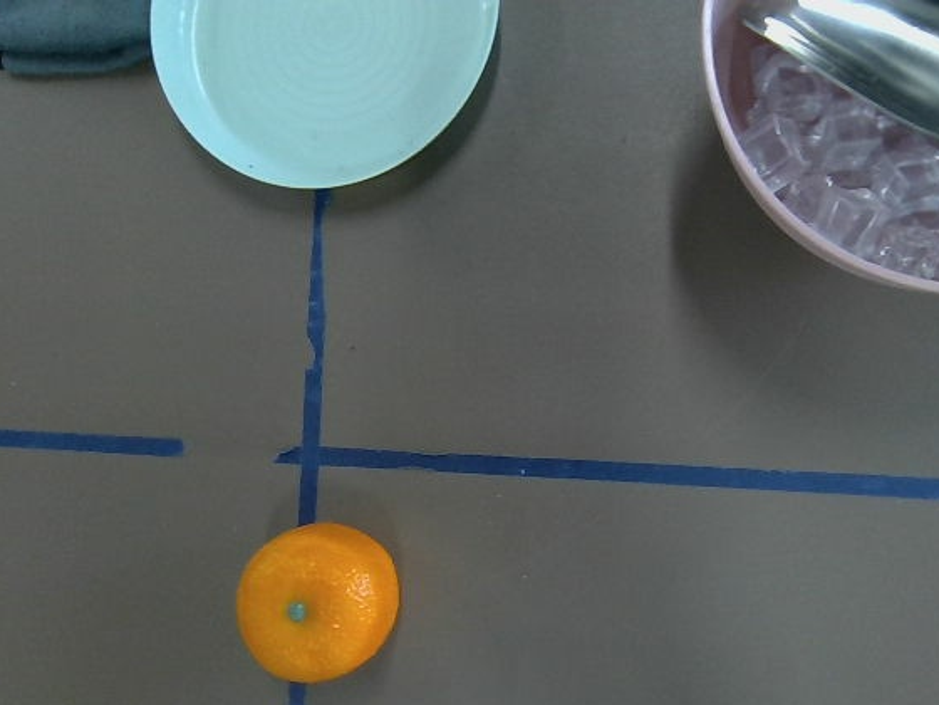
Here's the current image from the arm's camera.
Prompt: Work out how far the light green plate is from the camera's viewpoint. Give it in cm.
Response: 41.4

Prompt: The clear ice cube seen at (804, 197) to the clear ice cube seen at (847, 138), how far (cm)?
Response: 3.2

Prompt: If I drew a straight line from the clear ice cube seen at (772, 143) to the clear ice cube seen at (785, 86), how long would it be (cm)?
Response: 2.8

